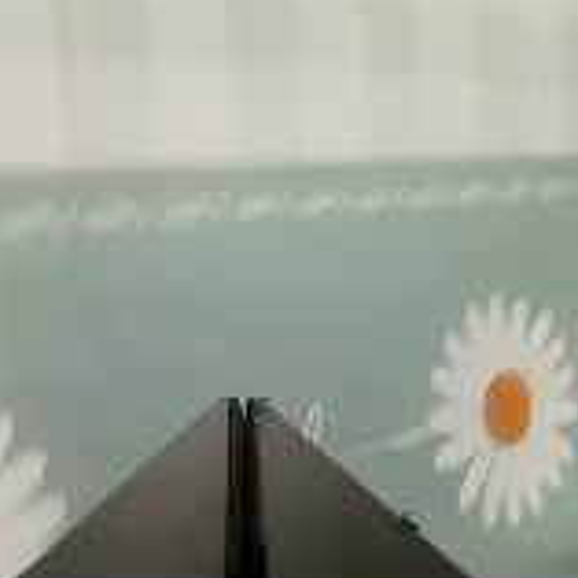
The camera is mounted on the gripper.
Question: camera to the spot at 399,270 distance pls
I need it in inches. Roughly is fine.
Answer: Roughly 17 inches.

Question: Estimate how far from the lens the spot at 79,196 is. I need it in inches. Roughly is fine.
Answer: 13 inches.

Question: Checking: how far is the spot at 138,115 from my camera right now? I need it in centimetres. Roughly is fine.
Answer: About 35 centimetres.

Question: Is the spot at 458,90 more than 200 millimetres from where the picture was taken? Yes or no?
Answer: yes

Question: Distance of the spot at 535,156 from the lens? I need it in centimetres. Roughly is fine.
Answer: Approximately 50 centimetres.

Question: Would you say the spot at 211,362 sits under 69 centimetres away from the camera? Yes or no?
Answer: yes

